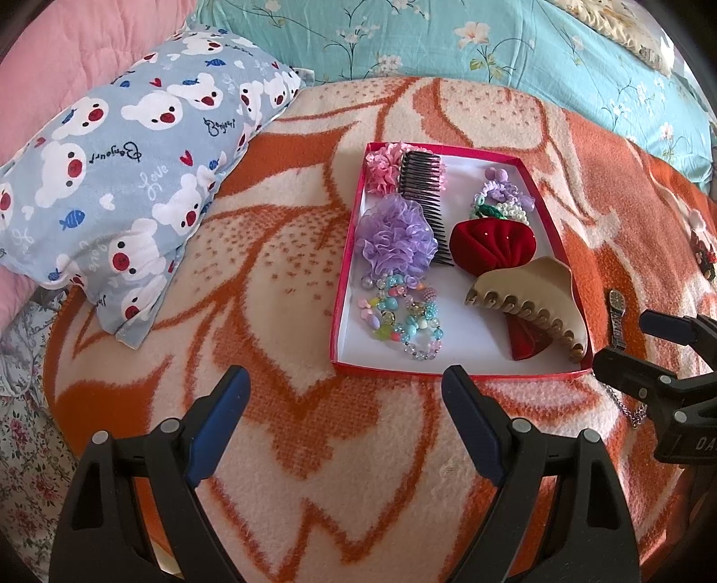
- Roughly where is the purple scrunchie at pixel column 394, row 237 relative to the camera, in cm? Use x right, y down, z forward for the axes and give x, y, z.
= (4.1, -4.5, 22.2)
